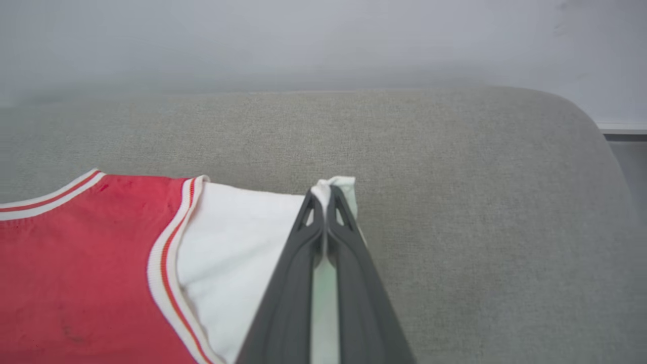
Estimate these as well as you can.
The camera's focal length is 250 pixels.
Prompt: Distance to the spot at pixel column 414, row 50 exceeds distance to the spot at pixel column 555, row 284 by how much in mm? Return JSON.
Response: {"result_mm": 182}

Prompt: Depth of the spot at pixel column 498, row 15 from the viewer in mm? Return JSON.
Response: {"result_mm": 321}

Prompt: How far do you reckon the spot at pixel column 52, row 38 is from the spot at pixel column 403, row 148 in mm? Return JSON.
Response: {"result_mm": 586}

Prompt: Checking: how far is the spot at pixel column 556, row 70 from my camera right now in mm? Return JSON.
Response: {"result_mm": 393}

